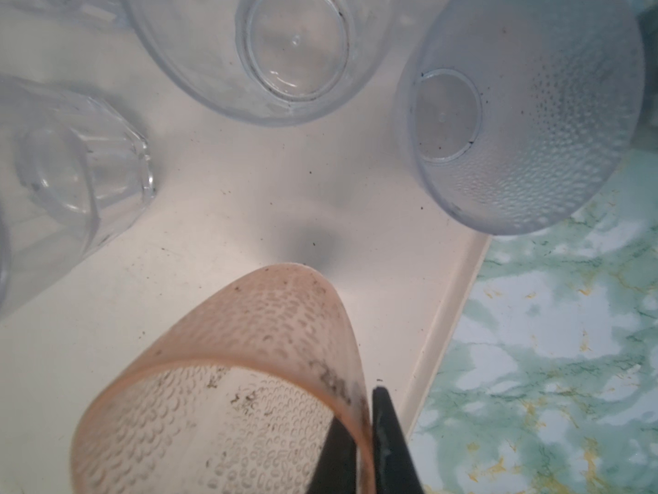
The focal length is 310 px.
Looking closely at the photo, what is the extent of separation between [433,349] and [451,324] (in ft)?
0.08

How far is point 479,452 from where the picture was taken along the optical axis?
23.8 centimetres

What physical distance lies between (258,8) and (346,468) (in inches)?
6.71

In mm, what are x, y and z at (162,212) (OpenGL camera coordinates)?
(-88, 18, -176)

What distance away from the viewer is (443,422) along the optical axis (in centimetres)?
22.9

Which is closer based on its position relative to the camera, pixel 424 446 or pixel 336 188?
pixel 336 188

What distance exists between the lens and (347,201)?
17.3 cm

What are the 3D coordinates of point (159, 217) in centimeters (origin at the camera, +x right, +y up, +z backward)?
(-9.0, 1.6, -17.6)

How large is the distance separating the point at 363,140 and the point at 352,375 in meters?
0.12

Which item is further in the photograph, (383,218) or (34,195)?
(383,218)

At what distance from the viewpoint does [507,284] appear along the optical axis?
193mm

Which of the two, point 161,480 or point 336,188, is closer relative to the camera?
point 161,480

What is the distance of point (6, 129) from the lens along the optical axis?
92 mm

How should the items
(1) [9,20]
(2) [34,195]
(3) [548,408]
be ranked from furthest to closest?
1. (3) [548,408]
2. (1) [9,20]
3. (2) [34,195]

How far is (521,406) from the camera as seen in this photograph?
224 mm

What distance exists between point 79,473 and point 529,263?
0.22 metres

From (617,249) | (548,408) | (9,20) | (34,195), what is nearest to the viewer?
(34,195)

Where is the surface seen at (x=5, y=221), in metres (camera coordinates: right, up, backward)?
(-0.080, 0.006, -0.086)

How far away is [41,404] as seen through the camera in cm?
21.6

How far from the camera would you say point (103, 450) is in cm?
9.0

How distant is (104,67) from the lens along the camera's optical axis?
153mm

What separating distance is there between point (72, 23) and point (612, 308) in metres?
0.34

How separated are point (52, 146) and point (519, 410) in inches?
11.64
